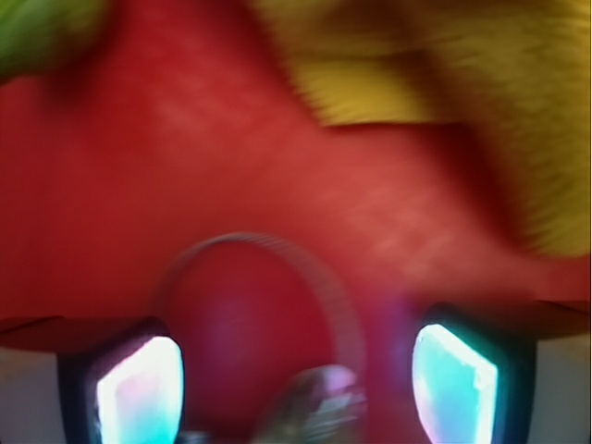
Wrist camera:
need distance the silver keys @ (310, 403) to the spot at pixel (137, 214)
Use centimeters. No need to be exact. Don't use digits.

seven centimetres

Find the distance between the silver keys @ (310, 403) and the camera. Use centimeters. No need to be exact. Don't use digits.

eight centimetres

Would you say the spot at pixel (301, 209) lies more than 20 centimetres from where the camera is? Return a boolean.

false

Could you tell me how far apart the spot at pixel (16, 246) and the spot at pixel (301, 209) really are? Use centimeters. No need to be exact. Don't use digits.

ten centimetres

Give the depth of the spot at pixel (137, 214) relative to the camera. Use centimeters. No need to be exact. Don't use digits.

nine centimetres

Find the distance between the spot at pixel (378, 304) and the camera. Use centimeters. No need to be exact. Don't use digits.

eight centimetres

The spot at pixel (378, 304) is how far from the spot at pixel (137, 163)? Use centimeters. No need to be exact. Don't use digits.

eight centimetres

